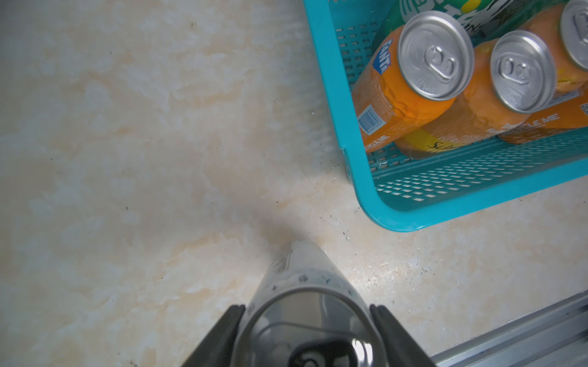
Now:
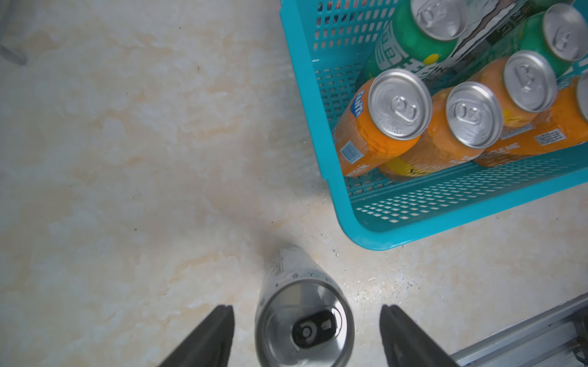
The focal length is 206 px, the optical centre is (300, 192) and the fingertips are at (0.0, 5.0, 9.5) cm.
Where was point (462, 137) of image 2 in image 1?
[507, 99]
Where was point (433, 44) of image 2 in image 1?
out of view
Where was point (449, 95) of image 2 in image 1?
[494, 47]
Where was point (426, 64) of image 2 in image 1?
[463, 13]
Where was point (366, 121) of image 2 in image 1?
[394, 77]
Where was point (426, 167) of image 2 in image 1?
[454, 140]
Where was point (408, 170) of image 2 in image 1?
[432, 144]
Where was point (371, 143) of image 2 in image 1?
[398, 105]
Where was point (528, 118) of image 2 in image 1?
[582, 79]
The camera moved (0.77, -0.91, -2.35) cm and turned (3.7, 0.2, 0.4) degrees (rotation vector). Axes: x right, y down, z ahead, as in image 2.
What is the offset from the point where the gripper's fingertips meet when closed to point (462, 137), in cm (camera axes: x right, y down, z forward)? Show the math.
Match in image 1: (507, 99)
Lens distortion: small
Without the rotation = (507, 99) rotated by (-3.7, -0.2, -0.4) degrees = (500, 113)
Shift in x = 500 - 462 = 38 px
Pixels from centre = 500 - 300 = 200 px
Depth = (focal length * move right - pixels from centre * move ahead) / shift = (206 * 0.77 - 200 * (-2.35)) / 38 = (158.62 - (-470)) / 38 = 628.62 / 38 = 16.5 cm
Right of the camera ≈ 13.0 cm
Down from the camera ≈ -4.2 cm
From the fingertips = (right, down, depth) - fingertips = (13.0, -4.2, 16.5) - (0.0, 5.0, 9.5) = (13.0, -9.2, 7.0) cm
Would closing now pinch that exact spot? no
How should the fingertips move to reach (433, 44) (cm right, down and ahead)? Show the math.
Match in image 1: out of view, so can't triangulate
Estimated depth ≈ 17.5 cm
Right of the camera ≈ 11.3 cm
Down from the camera ≈ -11.8 cm
From the fingertips = (right, down, depth) - fingertips = (11.3, -11.8, 17.5) - (0.0, 5.0, 9.5) = (11.3, -16.8, 8.0) cm
Would closing now pinch that exact spot? no
